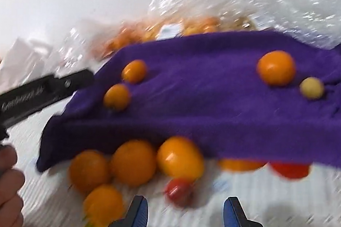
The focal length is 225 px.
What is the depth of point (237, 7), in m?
0.338
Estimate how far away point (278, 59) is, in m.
0.214
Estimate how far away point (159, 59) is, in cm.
34.3
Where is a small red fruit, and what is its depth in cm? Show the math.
Position in the image: (178, 191)
Endpoints: (164, 191), (193, 196)
Size in the image = √((193 - 164)² + (196 - 191)²) = 29 px
Actual size ≈ 2.1 cm
Depth = focal length · actual size / size in the image = 225 · 2.1 / 29 = 16.3 cm
